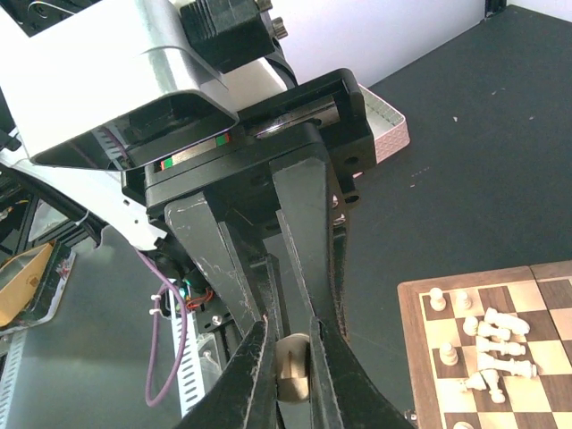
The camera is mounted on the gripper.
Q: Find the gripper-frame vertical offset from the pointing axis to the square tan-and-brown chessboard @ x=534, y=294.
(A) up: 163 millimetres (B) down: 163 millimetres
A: B
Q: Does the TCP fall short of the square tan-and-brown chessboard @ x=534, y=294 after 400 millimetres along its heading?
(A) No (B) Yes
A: A
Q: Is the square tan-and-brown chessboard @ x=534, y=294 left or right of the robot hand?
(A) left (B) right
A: B
